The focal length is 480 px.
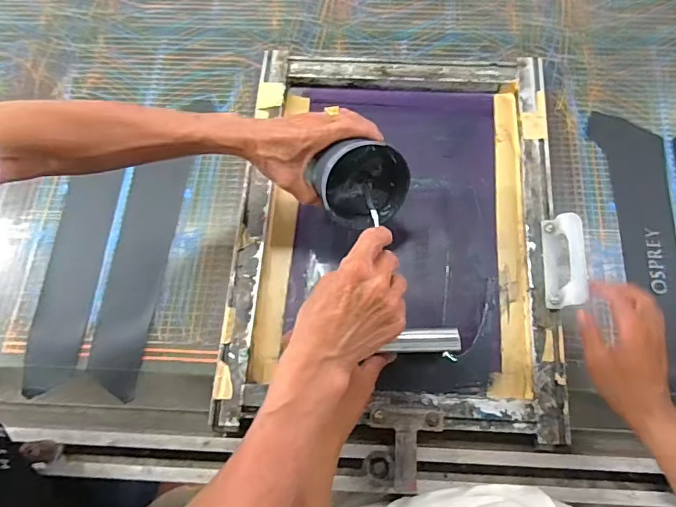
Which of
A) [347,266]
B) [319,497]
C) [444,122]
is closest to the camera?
[347,266]

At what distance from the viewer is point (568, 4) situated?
76.3cm

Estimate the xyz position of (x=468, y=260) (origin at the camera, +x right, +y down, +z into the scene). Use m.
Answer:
(0.180, 0.010, 0.642)

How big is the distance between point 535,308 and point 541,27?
47.9cm

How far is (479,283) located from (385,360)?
0.186m

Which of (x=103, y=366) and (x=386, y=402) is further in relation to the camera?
(x=103, y=366)

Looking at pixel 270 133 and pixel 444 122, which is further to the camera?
pixel 444 122

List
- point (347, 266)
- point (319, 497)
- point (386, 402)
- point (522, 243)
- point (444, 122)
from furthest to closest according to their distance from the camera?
1. point (444, 122)
2. point (522, 243)
3. point (386, 402)
4. point (319, 497)
5. point (347, 266)

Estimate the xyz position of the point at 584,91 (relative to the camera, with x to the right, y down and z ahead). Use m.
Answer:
(0.383, -0.251, 0.707)

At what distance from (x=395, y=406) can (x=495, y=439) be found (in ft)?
0.405

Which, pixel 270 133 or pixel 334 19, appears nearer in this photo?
pixel 270 133

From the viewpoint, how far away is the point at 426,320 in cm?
61.4

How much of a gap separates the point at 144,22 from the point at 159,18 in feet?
0.086

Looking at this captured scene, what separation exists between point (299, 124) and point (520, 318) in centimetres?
36.9

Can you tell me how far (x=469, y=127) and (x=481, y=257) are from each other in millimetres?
214

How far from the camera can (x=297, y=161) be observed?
0.541m

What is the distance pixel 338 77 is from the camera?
0.736m

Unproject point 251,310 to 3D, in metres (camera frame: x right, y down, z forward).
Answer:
(-0.110, 0.074, 0.628)

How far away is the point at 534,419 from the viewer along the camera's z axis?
54.5cm

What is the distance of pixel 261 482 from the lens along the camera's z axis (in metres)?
0.333

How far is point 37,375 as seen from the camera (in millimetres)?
660

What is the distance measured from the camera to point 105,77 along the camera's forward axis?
32.30 inches

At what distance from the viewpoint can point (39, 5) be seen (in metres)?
0.872
